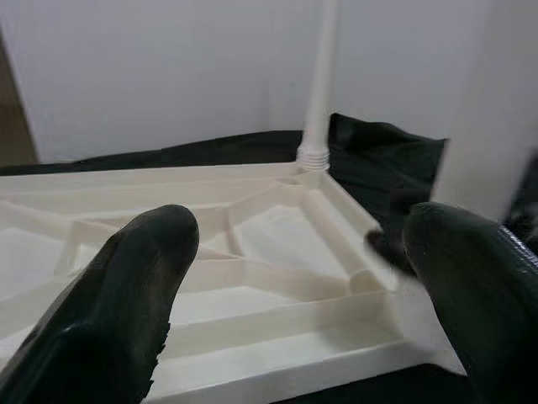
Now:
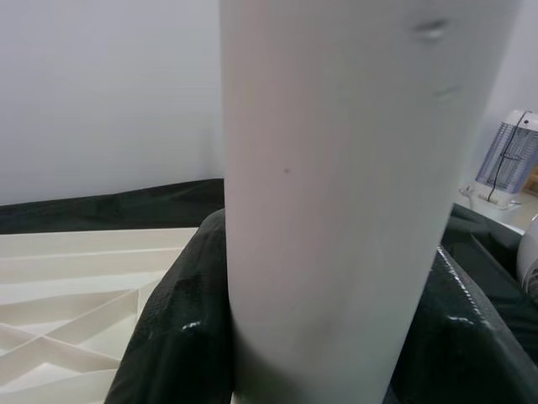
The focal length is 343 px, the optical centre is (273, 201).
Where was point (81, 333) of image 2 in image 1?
hidden
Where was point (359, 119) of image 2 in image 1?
out of view
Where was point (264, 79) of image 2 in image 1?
out of view
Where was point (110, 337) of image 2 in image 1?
[211, 238]
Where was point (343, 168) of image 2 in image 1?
out of view
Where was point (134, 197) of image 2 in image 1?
[205, 147]
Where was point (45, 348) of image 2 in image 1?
hidden
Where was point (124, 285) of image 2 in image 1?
[213, 206]
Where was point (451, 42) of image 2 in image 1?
out of view
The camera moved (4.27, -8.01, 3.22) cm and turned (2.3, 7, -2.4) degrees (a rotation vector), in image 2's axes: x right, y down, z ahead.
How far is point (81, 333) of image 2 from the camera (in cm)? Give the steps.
In image 1: hidden, so can't triangulate
Estimated depth ≈ 31.9 cm
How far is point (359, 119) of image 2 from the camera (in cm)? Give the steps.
In image 1: out of view, so can't triangulate
Estimated depth ≈ 4.9 cm
